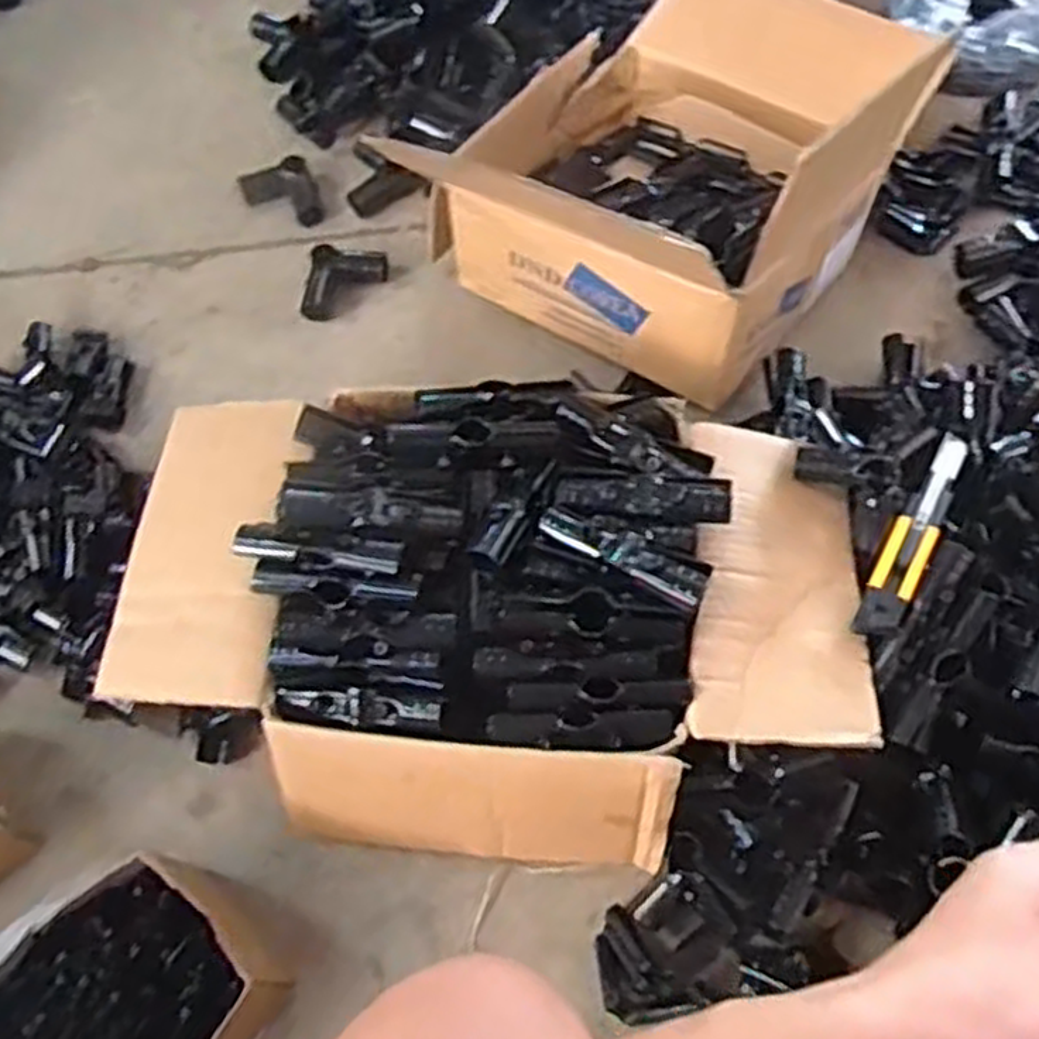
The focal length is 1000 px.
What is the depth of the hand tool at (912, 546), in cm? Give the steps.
Edge pixels: (956, 434), (867, 635)
Real size parallel to the image plane ~ 17.1 cm
Size in pixels = sqrt((956 - 867)**2 + (635 - 434)**2) = 220 px
Depth = focal length * real size / size in pixels = 1000 * 17.1 / 220 = 77.7 cm
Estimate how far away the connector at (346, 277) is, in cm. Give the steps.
Edge pixels: (305, 279), (389, 279)
Real size parallel to the image plane ~ 8.8 cm
Size in pixels = 389 - 305 = 84 px
Depth = focal length * real size / size in pixels = 1000 * 8.8 / 84 = 104.8 cm
